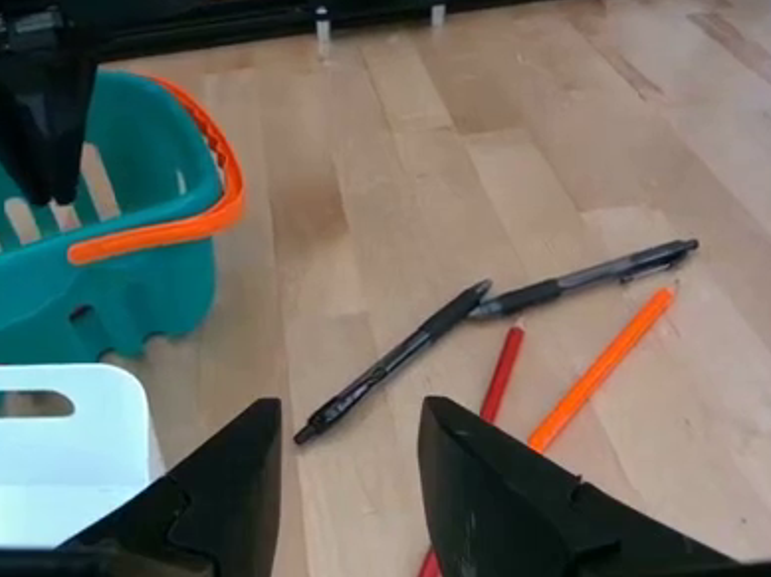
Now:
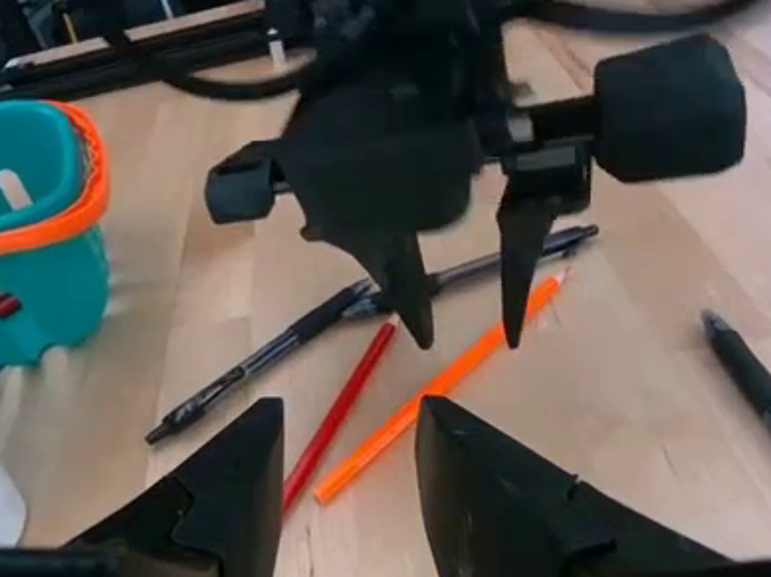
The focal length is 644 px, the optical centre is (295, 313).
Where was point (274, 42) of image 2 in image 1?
[322, 22]
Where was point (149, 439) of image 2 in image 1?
[297, 439]
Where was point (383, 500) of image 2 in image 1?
hidden
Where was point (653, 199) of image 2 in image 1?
[739, 215]
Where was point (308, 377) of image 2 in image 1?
[446, 378]
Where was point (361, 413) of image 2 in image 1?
[509, 416]
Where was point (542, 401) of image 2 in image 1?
[681, 409]
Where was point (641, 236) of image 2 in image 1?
[735, 252]
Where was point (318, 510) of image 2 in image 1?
hidden
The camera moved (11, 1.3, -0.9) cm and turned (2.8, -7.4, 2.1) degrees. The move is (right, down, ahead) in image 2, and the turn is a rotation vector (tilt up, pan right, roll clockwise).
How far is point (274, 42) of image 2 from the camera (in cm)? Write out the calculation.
Match in image 1: (322, 22)
Lens distortion: small
Corrected for the turn = (322, 22) rotated by (-2.8, 7.4, -2.1) degrees = (395, 53)
Parallax in x = 395 - 274 = 121 px
Pixels from centre = 395 - 295 = 100 px
Depth = (focal length · move right - pixels from centre · move ahead) / parallax = (644 · 11 - 100 · (-0.9)) / 121 = (7084 - (-90)) / 121 = 7174 / 121 = 59.3 cm
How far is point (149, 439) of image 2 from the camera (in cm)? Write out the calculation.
Match in image 1: (297, 439)
Lens distortion: small
Corrected for the turn = (297, 439) rotated by (-2.8, 7.4, -2.1) degrees = (386, 472)
Parallax in x = 386 - 149 = 237 px
Pixels from centre = 386 - 295 = 91 px
Depth = (focal length · move right - pixels from centre · move ahead) / parallax = (644 · 11 - 91 · (-0.9)) / 237 = (7084 - (-81.9)) / 237 = 7165.9 / 237 = 30.2 cm
